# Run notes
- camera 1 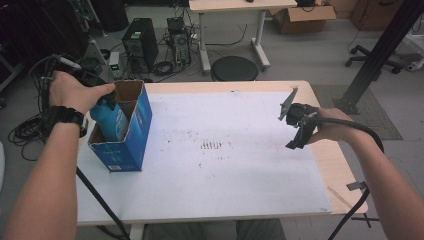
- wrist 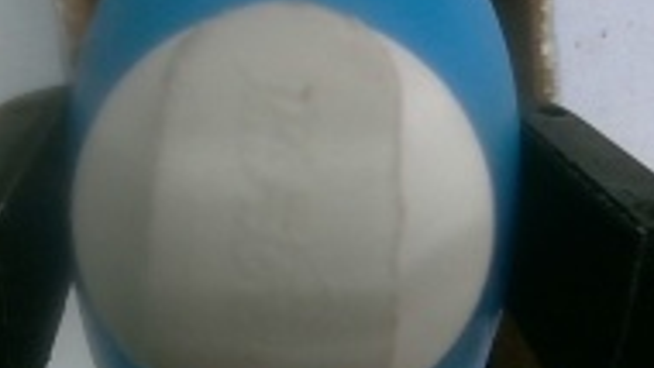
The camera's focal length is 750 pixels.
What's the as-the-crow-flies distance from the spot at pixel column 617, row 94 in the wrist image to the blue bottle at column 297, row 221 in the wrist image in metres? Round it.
0.28
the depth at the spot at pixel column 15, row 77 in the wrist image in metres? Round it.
0.31
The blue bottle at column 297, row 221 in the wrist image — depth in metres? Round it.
0.07
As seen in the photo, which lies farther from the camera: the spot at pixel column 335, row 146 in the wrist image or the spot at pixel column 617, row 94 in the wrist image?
spot at pixel column 617, row 94 in the wrist image
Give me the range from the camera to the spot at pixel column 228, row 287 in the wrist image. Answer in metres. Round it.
0.07
